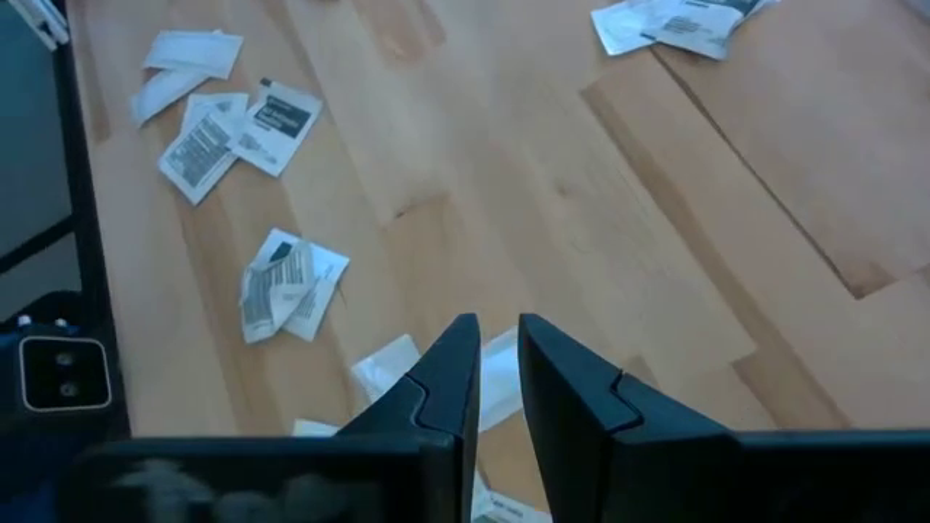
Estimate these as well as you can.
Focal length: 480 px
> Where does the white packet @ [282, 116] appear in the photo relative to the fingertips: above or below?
above
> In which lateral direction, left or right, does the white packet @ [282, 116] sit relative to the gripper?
left
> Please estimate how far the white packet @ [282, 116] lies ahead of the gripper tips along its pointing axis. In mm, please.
224
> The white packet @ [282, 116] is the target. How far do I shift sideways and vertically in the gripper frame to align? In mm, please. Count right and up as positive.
[-128, 33]
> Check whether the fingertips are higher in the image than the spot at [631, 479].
yes
